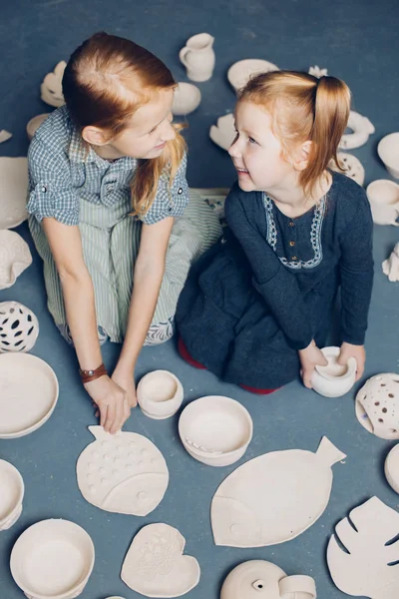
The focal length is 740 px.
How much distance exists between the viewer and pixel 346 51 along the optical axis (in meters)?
2.50

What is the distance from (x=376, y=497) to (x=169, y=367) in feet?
1.78

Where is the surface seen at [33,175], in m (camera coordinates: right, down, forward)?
(-0.32, -0.24, 1.42)

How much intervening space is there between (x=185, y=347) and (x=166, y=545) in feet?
1.53

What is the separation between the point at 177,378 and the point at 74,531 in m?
0.40

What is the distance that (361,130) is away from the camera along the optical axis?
7.16ft

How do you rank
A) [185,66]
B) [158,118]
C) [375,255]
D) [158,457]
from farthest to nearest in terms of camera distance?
1. [185,66]
2. [375,255]
3. [158,457]
4. [158,118]

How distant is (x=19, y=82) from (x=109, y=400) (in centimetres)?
125

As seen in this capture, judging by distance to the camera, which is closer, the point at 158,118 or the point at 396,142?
the point at 158,118

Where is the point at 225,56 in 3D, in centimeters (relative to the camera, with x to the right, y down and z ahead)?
(9, -80, 244)

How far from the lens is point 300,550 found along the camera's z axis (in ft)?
4.76

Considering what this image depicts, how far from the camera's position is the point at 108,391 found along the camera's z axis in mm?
1548

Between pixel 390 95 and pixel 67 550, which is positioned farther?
pixel 390 95

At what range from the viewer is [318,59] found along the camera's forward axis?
2.46 metres

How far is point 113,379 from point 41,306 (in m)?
0.35

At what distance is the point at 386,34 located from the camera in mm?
2568

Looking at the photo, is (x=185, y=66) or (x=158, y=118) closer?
(x=158, y=118)

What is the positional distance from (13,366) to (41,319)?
0.54 feet

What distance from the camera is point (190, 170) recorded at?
6.91 feet

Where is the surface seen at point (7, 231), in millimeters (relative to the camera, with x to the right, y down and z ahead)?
(-477, -170, 1832)

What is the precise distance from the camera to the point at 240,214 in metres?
1.51

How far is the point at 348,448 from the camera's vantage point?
1.60 m

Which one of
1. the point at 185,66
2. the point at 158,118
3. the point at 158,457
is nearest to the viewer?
the point at 158,118
